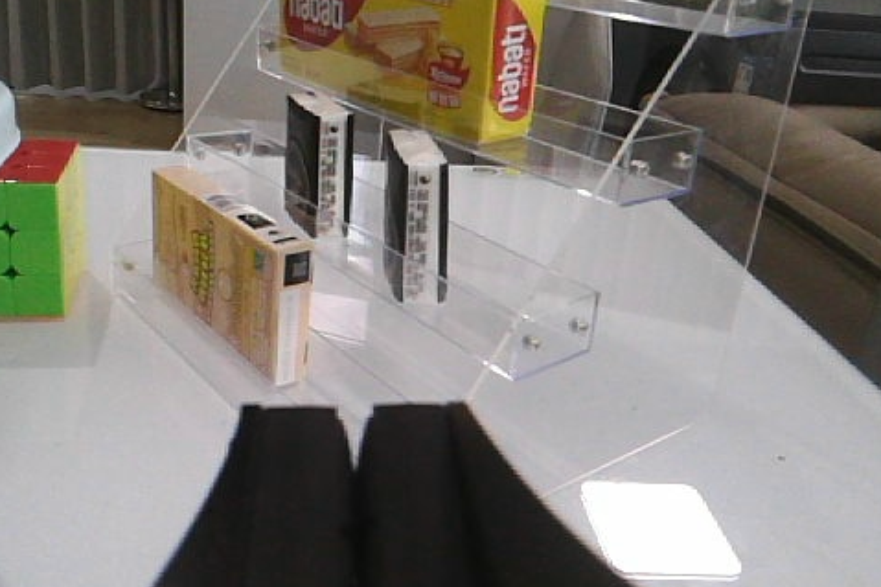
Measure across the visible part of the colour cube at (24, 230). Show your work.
Actual size ~ 11.8 cm
Opposite edges: (24, 140), (24, 321)
Size in the image = 321 - 140 = 181 px
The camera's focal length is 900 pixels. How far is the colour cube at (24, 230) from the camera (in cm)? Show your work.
Depth = focal length * actual size / size in the image = 900 * 11.8 / 181 = 58.7 cm
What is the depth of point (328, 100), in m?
0.525
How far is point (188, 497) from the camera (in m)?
0.420
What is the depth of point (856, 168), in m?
1.255
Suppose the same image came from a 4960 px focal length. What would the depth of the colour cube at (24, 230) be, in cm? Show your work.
Depth = focal length * actual size / size in the image = 4960 * 11.8 / 181 = 323.4 cm
